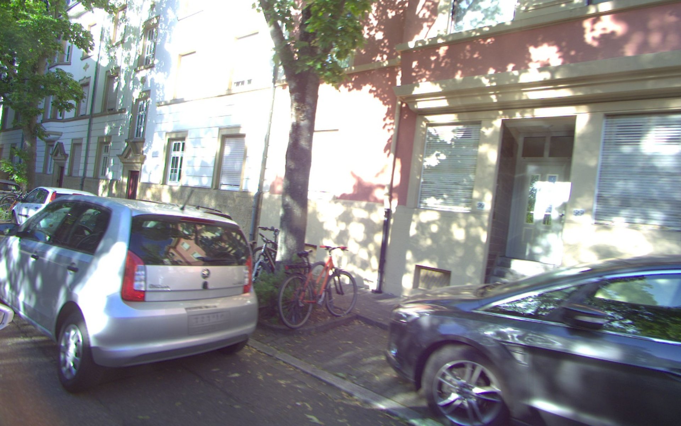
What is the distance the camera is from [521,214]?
8.07m

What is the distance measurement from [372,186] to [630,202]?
182 inches

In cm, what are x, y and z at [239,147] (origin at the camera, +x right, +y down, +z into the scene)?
(-328, -232, 1120)

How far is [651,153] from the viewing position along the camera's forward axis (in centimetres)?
540

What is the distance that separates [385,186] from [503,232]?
301cm

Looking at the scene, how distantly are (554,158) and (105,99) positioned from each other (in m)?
19.4

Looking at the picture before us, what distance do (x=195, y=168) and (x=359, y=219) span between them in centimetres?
708

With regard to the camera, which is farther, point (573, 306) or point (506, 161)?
point (506, 161)

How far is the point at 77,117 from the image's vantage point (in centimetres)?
1914

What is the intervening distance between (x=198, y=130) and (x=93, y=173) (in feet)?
28.8

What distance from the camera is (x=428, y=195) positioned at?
743cm

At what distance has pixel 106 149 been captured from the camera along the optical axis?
17211 millimetres

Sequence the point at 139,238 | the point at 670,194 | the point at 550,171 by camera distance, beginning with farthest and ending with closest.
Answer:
the point at 550,171 > the point at 670,194 > the point at 139,238

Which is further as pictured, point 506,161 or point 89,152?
point 89,152

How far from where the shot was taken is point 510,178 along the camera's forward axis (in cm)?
816

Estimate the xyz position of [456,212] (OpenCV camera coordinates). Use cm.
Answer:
(227, -19, 696)

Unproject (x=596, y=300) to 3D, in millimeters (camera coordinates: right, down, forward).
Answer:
(1835, 540, 2528)

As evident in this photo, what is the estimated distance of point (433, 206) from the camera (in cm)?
732

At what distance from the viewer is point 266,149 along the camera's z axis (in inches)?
398

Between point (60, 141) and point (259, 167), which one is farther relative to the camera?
point (60, 141)

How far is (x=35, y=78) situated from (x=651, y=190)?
18.5 m

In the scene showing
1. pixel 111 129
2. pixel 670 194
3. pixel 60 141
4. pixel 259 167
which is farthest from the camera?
pixel 60 141

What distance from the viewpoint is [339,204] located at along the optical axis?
847 centimetres
